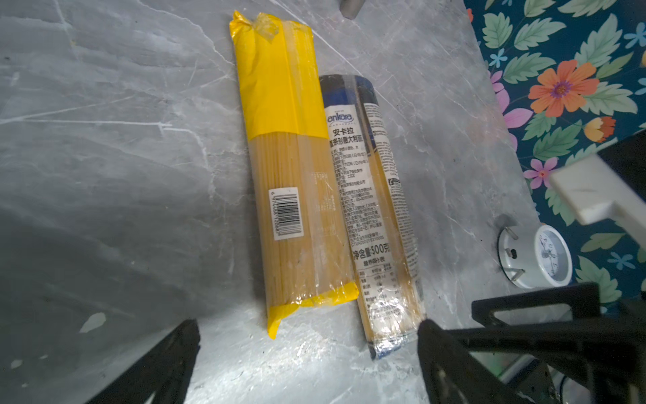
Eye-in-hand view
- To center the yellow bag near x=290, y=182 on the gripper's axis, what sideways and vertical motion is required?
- The move is 14 millimeters to the left and 19 millimeters up.
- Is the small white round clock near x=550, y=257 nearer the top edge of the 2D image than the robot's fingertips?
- Yes.
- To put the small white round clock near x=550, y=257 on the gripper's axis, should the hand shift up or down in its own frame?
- In the gripper's frame, the vertical direction toward the small white round clock near x=550, y=257 is down.
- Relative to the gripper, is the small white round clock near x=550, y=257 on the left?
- No
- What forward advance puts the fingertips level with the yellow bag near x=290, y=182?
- Approximately 113 millimeters.
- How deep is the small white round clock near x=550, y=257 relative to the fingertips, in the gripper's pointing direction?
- Roughly 189 millimeters ahead of the tips.
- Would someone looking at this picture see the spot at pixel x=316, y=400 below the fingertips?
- Yes.
